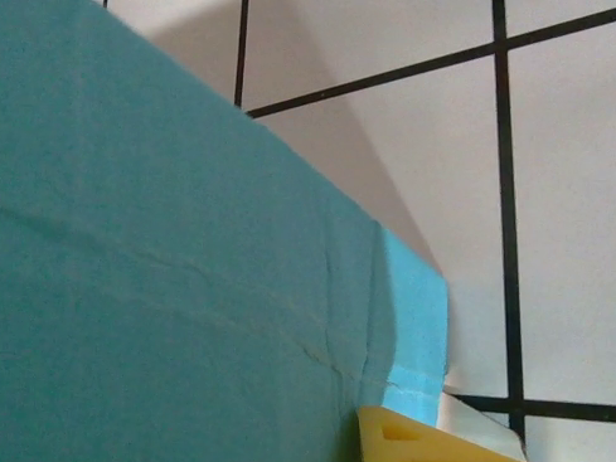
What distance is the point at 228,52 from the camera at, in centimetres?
Approximately 20.9cm.

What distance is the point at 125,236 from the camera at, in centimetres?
Approximately 5.1cm.

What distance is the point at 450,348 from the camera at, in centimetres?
Approximately 13.3cm.

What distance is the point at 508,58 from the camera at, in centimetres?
Approximately 14.2cm.

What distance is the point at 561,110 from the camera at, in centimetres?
Approximately 13.1cm.

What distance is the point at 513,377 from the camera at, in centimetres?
Approximately 12.3cm.

